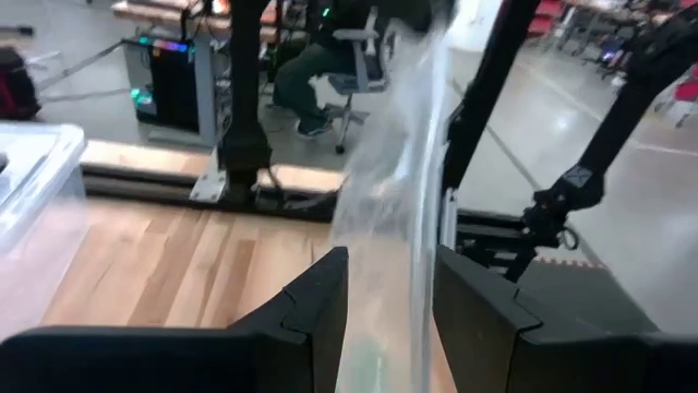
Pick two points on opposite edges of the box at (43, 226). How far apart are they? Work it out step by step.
Physical size ≈ 25.0 cm
Edges: (43, 124), (43, 316)
Size in the image = 316 - 124 = 192 px
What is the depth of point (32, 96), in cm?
208.6
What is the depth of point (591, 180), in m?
0.62
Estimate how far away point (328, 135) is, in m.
2.71
